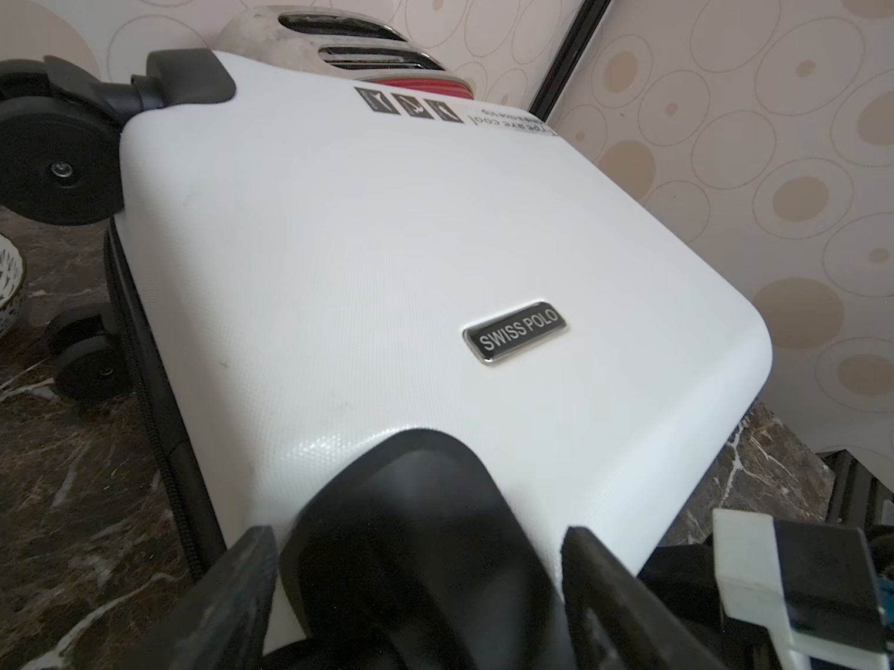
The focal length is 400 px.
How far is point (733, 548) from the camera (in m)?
0.16
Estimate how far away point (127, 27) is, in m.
0.37
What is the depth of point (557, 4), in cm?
65.0
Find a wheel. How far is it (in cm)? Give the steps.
Position in the image: (41, 141)
Opposite edges: (46, 97), (46, 223)
Span in pixels = 223 − 97 = 126 px
Real span ≈ 5.3 cm
Depth = focal length × real span ÷ span in pixels = 400 × 5.3 ÷ 126 = 16.8 cm
